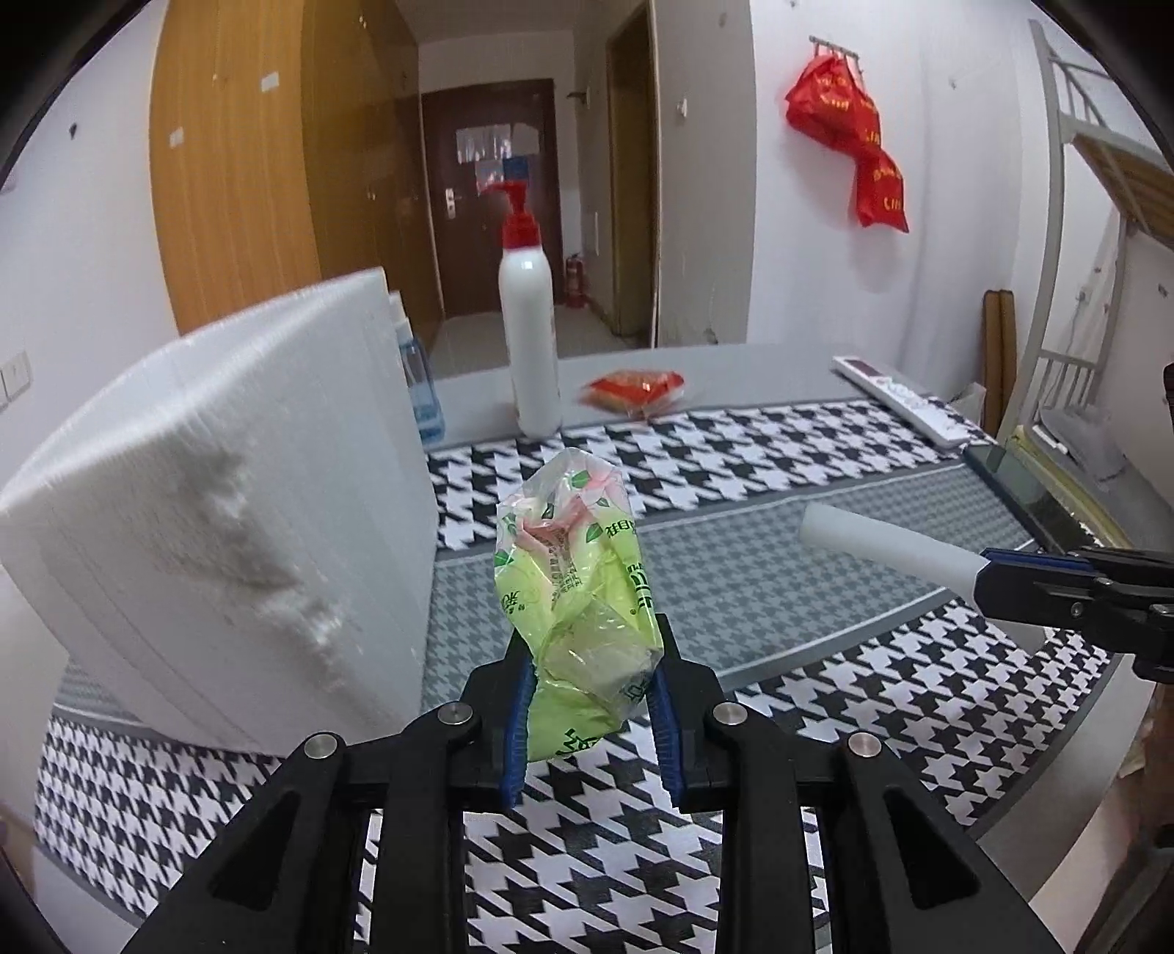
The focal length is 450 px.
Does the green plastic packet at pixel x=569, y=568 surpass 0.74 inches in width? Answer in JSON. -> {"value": true}
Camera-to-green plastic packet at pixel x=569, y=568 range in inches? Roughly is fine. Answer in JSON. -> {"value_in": 4}
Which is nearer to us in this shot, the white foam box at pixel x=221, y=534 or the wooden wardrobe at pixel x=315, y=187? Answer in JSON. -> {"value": "white foam box"}
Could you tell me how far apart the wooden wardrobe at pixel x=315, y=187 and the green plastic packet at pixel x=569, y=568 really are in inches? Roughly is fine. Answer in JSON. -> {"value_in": 58}
